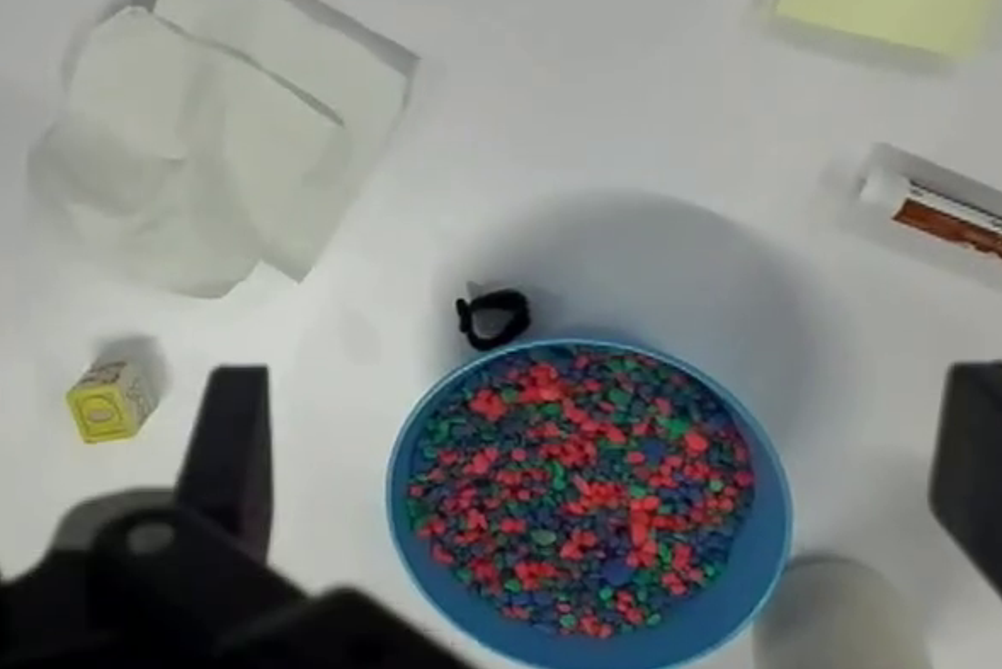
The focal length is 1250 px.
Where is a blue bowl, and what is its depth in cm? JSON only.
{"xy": [705, 622], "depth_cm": 58.4}
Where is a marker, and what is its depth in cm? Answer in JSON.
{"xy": [955, 222], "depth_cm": 51.5}
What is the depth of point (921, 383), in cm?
56.8
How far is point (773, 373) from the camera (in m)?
0.581
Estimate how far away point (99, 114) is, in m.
0.597
